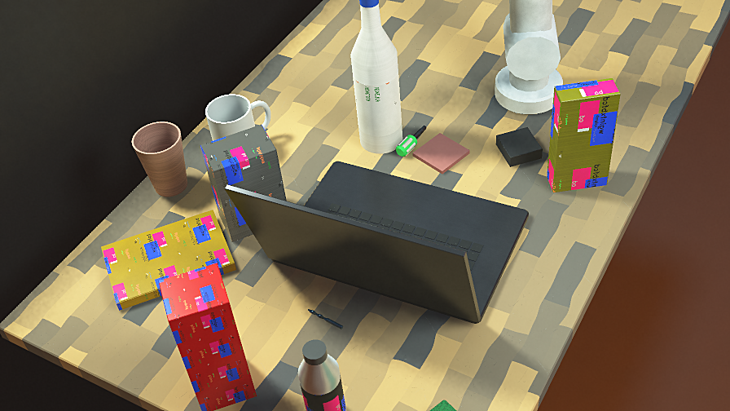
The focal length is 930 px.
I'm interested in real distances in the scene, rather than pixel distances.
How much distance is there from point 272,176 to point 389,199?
0.203 m

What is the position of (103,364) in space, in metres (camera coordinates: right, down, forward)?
(-0.380, 0.231, 1.347)

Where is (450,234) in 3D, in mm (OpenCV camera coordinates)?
(135, 45, 1455)

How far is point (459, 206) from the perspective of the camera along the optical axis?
1.496 m

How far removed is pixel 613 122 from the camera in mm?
1424

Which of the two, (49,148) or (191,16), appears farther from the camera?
(191,16)

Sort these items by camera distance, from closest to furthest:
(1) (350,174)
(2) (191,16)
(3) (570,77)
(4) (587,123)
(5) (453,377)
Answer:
(5) (453,377) → (4) (587,123) → (1) (350,174) → (3) (570,77) → (2) (191,16)

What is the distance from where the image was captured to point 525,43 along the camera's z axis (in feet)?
5.118

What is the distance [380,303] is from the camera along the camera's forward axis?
54.50 inches

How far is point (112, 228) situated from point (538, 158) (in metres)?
0.725

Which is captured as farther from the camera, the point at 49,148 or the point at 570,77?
the point at 570,77

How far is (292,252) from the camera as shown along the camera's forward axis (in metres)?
1.390

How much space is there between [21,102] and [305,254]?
0.561 meters

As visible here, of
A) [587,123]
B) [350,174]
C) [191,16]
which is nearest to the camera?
[587,123]

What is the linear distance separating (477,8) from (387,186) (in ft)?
1.828

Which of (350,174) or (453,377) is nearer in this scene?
(453,377)

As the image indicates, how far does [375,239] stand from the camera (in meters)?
1.216

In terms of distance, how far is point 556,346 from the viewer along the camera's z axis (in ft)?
4.284

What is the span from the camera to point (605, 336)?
219.5 cm

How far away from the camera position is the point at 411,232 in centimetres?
146.3

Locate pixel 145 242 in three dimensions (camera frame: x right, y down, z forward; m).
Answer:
(-0.353, 0.060, 1.489)

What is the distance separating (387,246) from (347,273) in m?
0.169

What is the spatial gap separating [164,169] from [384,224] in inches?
14.84
